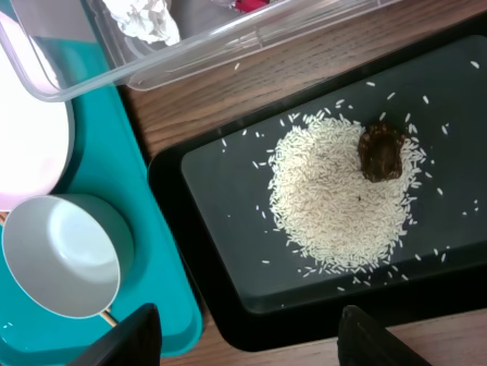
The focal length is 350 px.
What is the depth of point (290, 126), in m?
0.28
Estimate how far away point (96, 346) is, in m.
0.07
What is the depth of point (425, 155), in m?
0.26
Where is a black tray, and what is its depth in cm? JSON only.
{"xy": [276, 308], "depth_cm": 32.9}
